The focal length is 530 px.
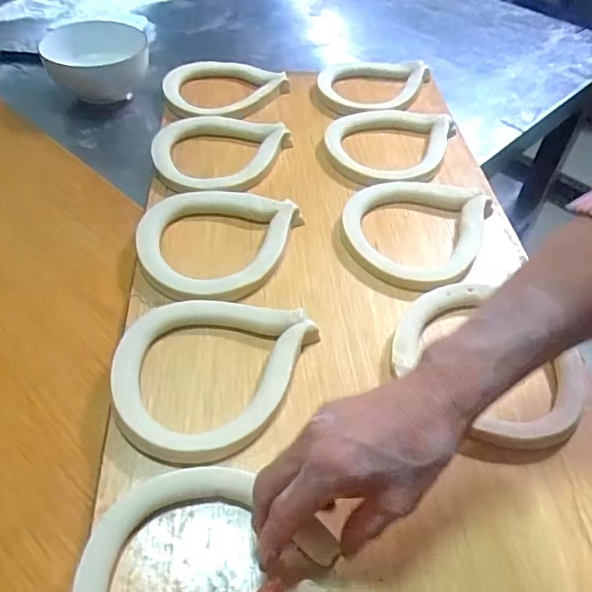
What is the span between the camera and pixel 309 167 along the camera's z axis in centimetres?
64.7

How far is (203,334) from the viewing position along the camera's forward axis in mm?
466

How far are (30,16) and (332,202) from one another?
0.751m

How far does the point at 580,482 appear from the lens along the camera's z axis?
1.286ft

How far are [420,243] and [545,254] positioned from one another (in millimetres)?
250

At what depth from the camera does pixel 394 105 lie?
0.736 m

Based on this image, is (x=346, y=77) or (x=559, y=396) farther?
(x=346, y=77)

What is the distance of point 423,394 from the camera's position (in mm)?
296

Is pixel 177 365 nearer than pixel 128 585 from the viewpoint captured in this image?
No

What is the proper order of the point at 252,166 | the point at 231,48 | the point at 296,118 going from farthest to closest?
the point at 231,48, the point at 296,118, the point at 252,166

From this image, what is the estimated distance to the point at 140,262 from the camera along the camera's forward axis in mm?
506

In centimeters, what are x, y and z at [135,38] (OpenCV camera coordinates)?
(-22.9, -36.8, 75.4)

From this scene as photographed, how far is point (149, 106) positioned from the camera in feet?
2.515

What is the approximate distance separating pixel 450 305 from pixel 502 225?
0.151 meters

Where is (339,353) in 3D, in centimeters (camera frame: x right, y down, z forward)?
(3.8, 5.1, 46.4)

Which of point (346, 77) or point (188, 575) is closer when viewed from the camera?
point (188, 575)

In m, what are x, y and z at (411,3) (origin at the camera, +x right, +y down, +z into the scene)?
(0.235, -0.595, 1.073)

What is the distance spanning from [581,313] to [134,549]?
31.0 centimetres

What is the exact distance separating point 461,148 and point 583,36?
504 millimetres

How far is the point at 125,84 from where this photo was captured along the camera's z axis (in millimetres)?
732

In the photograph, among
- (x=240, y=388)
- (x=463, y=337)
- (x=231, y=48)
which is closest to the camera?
(x=463, y=337)

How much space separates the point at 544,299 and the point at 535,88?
0.664 metres

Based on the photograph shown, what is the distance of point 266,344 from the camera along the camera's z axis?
463 millimetres
